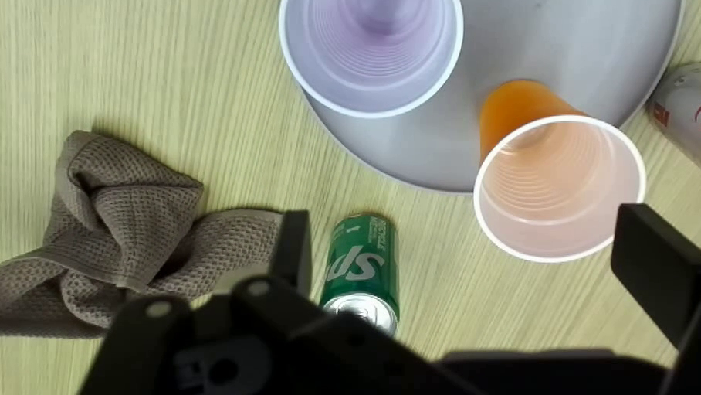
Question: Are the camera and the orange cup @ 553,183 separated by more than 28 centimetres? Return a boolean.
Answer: true

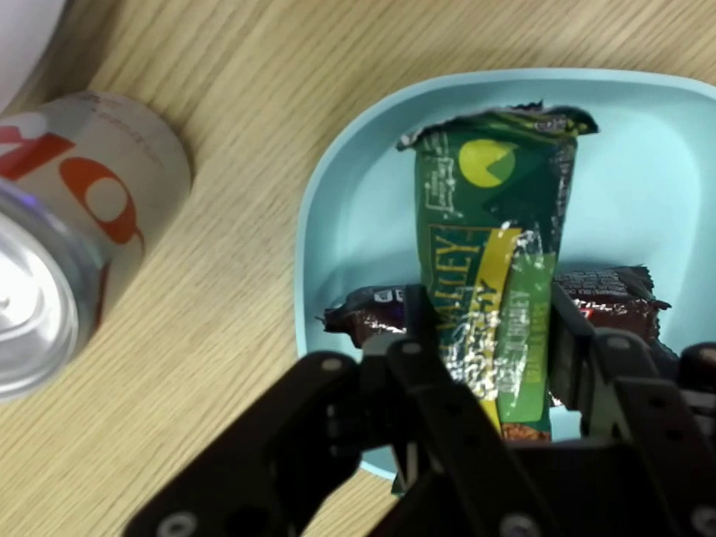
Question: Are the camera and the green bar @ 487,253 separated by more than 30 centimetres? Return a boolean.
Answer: false

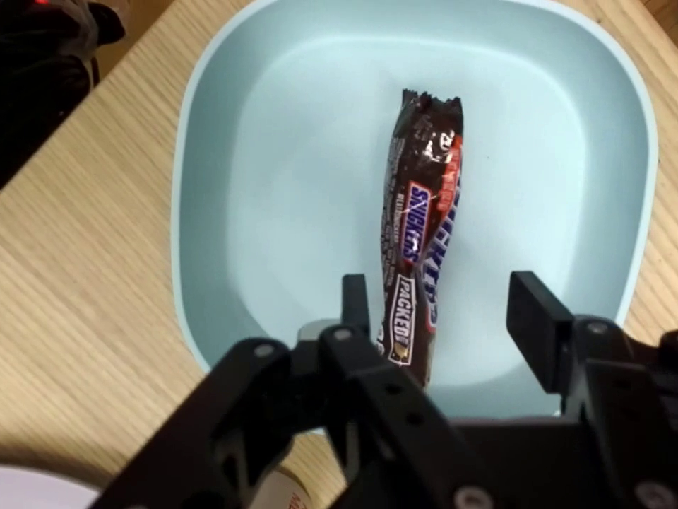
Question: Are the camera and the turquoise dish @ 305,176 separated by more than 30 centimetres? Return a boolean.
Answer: false

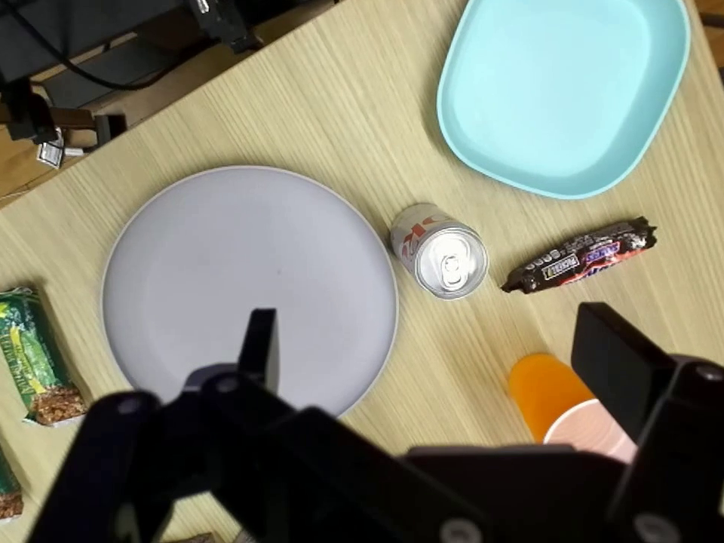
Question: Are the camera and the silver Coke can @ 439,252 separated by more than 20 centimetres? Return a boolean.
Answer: true

